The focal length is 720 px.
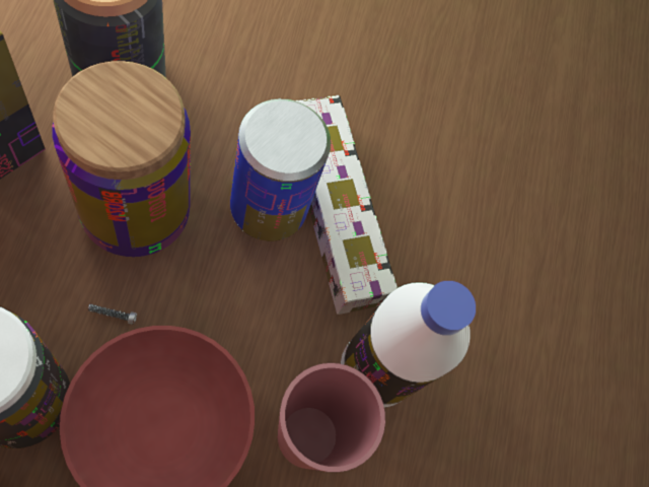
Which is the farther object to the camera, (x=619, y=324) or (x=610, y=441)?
(x=619, y=324)

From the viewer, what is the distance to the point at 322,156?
20.12 inches

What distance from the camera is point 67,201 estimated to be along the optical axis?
0.593 meters

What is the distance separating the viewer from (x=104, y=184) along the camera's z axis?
0.463 metres

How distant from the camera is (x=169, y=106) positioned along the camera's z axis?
0.472 m

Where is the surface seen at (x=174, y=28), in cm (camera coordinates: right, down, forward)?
(-13.9, -20.0, 67.3)

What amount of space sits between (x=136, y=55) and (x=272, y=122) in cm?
13.3

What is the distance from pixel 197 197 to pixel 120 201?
13.6cm

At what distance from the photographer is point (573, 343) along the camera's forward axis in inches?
24.61

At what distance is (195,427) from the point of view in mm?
541

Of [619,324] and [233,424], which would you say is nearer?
[233,424]

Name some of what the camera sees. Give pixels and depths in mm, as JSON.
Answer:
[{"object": "bottle", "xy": [413, 338], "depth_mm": 446}, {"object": "bowl", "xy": [157, 412], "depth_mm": 541}, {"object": "bolt", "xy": [113, 314], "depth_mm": 559}]

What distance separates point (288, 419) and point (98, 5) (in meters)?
0.331

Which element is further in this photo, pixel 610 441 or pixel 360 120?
pixel 360 120

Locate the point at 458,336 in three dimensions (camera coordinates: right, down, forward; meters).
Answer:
(0.083, 0.057, 0.448)

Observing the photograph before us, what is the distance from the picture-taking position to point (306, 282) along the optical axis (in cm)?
60.3

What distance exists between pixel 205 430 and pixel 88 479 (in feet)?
0.296

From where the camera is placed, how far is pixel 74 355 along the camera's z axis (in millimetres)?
549
